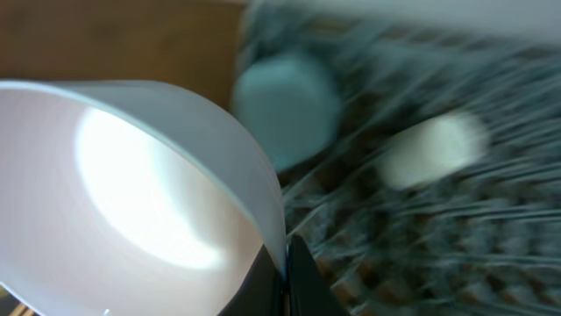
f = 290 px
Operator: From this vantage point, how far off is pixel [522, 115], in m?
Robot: 0.400
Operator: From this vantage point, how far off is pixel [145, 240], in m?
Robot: 0.142
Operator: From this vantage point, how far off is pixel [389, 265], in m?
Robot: 0.335
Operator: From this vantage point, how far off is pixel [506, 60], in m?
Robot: 0.391
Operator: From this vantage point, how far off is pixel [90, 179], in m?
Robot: 0.130
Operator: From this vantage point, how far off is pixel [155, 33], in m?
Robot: 0.394
